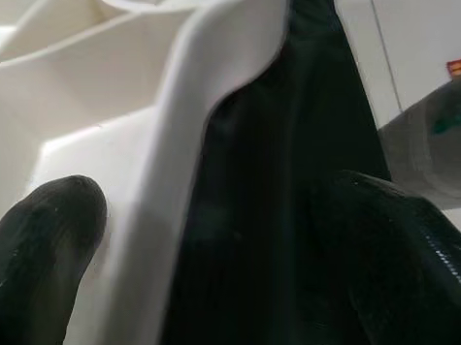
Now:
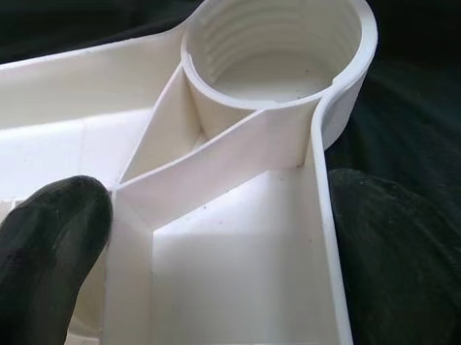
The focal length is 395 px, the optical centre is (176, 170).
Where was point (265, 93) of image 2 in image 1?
out of view
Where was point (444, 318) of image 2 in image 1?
on the gripper
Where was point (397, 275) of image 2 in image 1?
on the gripper
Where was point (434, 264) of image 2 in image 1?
on the gripper
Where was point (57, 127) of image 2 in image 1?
out of view
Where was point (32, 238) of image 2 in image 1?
on the gripper
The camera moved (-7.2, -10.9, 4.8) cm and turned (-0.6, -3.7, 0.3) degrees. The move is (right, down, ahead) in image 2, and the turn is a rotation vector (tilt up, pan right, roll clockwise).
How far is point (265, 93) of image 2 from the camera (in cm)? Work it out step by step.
Match in image 1: out of view, so can't triangulate
Depth by eye ≈ 12.3 cm
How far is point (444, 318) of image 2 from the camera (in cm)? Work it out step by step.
Match in image 1: it moves with the camera, so can't triangulate
Depth by eye ≈ 5.7 cm
